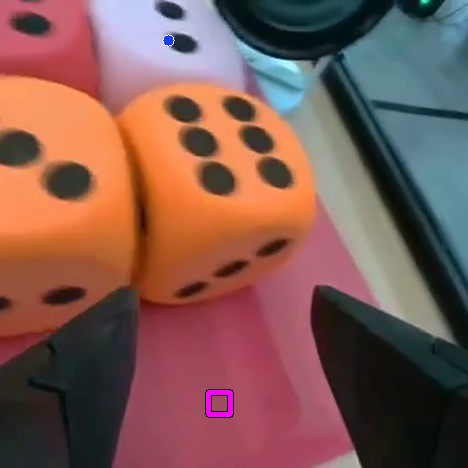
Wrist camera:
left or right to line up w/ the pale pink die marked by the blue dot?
left

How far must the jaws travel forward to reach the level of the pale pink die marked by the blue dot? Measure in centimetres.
~13.5 cm

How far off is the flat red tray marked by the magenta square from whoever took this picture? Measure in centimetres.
~19.6 cm

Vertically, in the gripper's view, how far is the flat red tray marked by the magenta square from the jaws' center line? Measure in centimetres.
8.8 cm down

